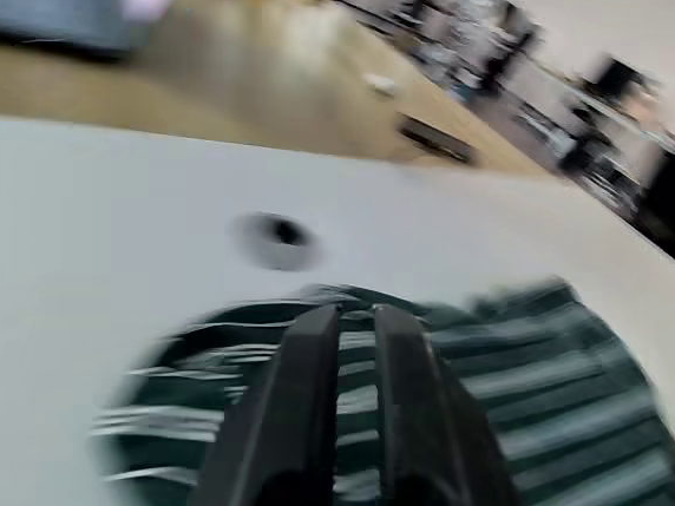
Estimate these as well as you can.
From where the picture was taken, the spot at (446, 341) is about 0.219 metres away.
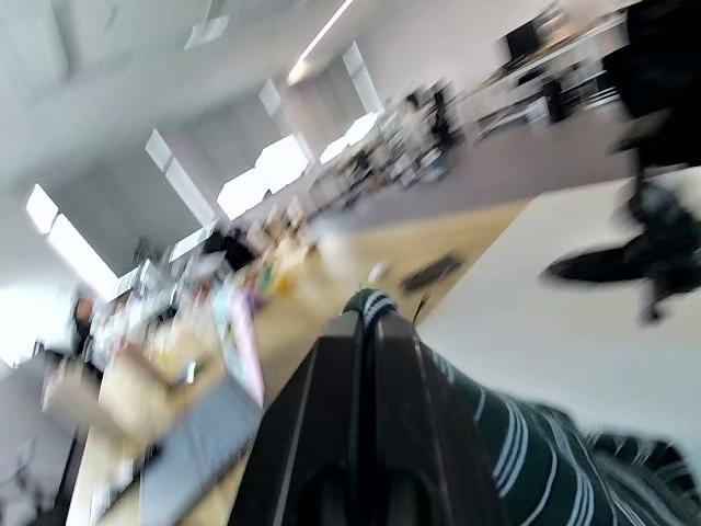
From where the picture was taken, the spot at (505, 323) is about 0.471 metres away.
